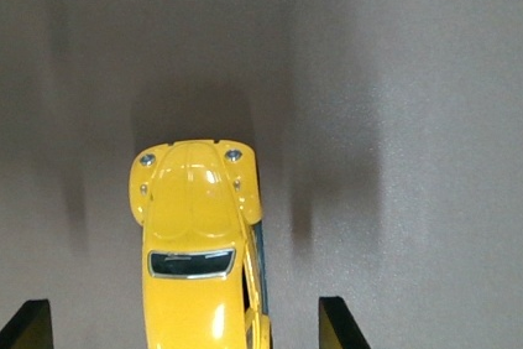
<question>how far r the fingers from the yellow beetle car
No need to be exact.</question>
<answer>4 cm.</answer>
